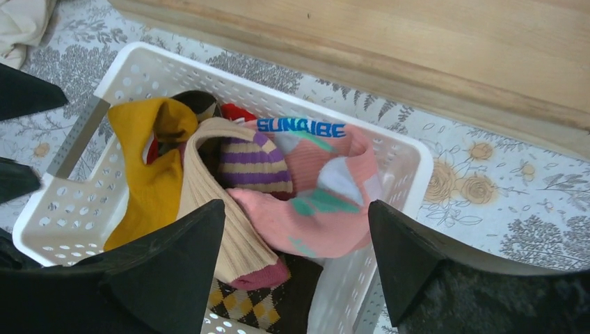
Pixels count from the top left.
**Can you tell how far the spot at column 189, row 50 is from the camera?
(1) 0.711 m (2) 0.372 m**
2

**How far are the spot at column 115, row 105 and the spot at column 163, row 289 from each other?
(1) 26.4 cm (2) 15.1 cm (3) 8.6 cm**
1

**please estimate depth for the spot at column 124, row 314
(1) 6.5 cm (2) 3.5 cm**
1

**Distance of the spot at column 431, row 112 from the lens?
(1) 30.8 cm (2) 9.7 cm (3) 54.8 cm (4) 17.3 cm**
1

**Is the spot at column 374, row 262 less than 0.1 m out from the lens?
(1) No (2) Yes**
1

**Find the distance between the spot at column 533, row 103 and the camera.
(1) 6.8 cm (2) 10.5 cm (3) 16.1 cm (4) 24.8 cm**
4

